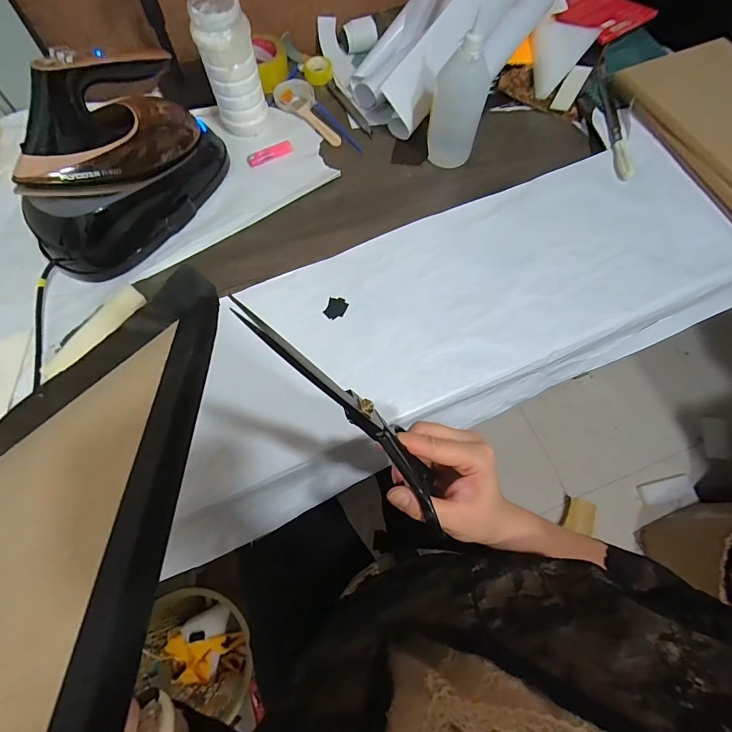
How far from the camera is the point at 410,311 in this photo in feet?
1.755

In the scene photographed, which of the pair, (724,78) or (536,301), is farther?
(724,78)

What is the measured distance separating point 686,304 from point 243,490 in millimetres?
695

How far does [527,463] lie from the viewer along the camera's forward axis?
3.854 feet

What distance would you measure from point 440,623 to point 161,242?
1.922 feet

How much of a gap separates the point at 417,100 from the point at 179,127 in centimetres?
36.6

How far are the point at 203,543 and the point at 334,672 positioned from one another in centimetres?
29.4

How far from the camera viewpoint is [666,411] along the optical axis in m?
1.193

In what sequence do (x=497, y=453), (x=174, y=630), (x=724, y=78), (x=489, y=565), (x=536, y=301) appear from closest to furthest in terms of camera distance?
(x=489, y=565) → (x=536, y=301) → (x=724, y=78) → (x=174, y=630) → (x=497, y=453)

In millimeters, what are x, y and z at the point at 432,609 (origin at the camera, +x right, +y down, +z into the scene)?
(49, 179, 287)

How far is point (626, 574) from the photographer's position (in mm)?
369

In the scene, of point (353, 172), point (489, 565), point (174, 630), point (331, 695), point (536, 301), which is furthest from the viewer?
point (174, 630)

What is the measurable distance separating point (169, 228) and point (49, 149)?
15.0cm

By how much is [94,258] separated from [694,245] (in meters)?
0.881

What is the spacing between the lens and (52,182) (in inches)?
18.31

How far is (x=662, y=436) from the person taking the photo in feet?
3.949

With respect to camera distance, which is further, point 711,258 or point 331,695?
point 711,258

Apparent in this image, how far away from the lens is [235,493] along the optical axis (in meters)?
0.469

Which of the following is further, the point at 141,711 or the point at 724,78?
the point at 724,78

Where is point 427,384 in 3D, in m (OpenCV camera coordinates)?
(0.078, 0.024, 0.494)

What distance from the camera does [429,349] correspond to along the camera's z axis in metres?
0.513

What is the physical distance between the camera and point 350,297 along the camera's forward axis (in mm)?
543

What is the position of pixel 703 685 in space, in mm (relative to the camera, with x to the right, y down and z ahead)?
(170, 161, 196)
